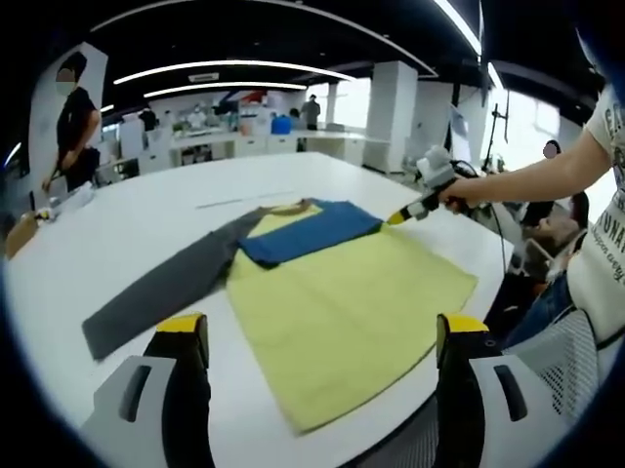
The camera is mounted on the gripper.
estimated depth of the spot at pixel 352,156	3090 millimetres.
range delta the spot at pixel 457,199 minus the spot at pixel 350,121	-4405 millimetres.
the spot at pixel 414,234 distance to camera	443 millimetres.
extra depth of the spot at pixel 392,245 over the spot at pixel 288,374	222 millimetres.
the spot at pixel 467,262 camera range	357 millimetres.
